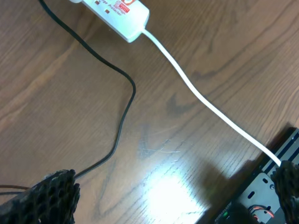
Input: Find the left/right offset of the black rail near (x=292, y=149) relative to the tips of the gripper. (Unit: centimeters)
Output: 22.5 right
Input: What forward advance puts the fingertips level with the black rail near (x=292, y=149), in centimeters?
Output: 23.5
